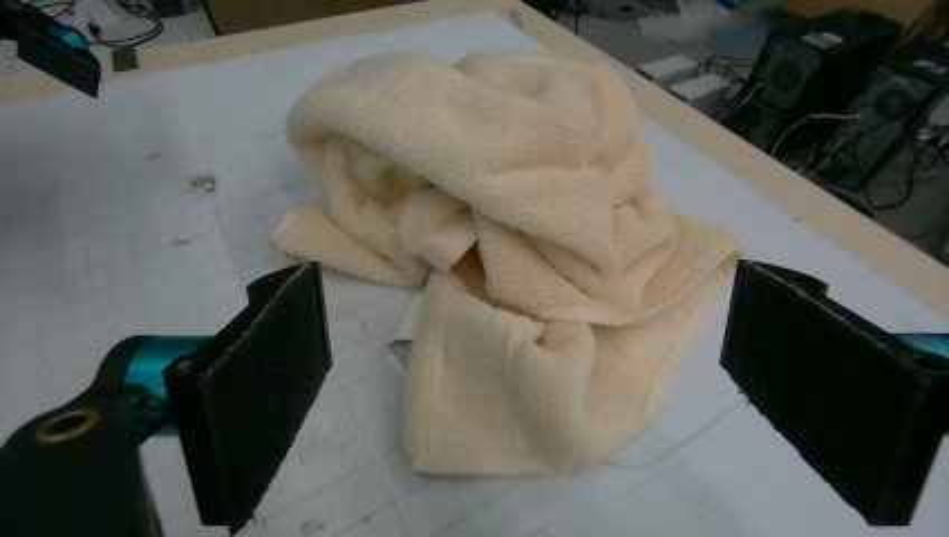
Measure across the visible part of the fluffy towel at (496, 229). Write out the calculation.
Actual span: about 21.3 cm
Opposite edges: (386, 53), (629, 440)
Apparent span = sqrt((629 - 386)^2 + (440 - 53)^2) = 457 px
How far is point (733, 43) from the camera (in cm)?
202.1
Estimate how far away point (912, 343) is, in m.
0.070
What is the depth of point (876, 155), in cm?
131.4
